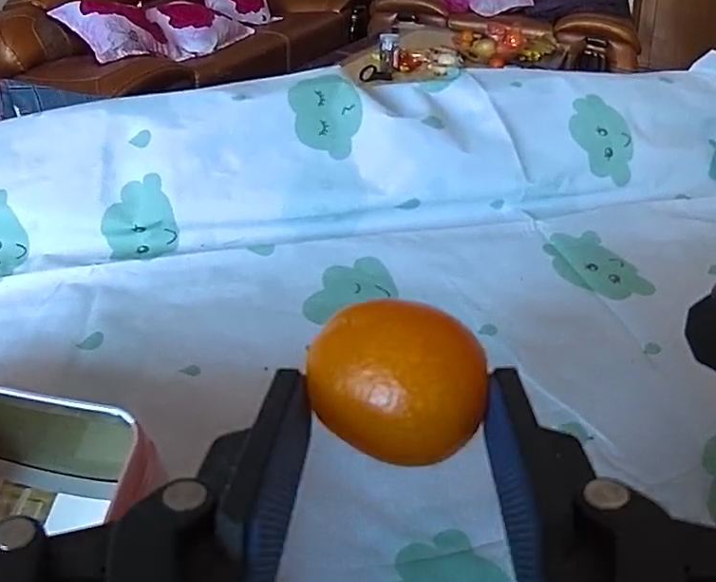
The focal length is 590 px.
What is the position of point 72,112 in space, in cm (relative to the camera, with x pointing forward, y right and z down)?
(31.5, -17.8, -10.5)

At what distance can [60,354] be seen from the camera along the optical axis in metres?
0.238

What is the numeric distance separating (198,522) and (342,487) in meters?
0.115

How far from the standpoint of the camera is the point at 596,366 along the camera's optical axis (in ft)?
0.746

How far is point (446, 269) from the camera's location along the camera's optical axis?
0.288 metres

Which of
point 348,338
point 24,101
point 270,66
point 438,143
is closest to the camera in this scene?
point 348,338

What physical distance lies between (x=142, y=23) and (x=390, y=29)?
1347mm

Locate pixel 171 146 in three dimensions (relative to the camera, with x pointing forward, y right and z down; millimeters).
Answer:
(310, -107, -79)

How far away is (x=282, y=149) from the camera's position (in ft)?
1.049

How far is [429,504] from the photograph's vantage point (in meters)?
0.181

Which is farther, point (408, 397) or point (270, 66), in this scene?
point (270, 66)

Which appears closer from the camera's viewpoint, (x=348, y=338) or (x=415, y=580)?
(x=348, y=338)

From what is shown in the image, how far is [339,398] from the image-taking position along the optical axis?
0.114m

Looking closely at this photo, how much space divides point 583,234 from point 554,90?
0.361 ft

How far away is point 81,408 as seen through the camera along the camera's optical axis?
6.05 inches

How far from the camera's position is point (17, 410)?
161mm

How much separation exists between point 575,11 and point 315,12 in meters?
1.467

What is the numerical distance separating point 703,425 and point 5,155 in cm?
38.5

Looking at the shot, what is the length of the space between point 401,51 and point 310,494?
1.830 m

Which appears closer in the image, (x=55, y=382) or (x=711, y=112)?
(x=55, y=382)

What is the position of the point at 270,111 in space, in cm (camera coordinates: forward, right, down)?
(32.6, -5.2, -10.4)

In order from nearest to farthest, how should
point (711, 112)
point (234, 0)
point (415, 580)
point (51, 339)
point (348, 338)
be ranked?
point (348, 338), point (415, 580), point (51, 339), point (711, 112), point (234, 0)

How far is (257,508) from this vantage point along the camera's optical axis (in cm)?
8.2
